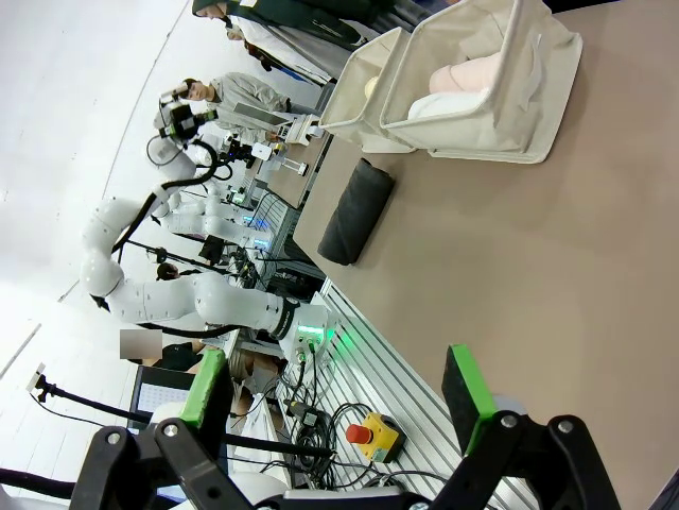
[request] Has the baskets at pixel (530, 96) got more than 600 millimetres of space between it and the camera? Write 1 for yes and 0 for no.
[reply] 0
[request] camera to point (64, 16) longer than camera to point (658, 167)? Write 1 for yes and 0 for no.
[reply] 1
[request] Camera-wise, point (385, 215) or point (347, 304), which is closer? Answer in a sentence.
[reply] Between point (347, 304) and point (385, 215), the nearer to the camera turns out to be point (385, 215).
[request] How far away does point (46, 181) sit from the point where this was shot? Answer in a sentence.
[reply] From where the picture was taken, point (46, 181) is about 3419 millimetres away.
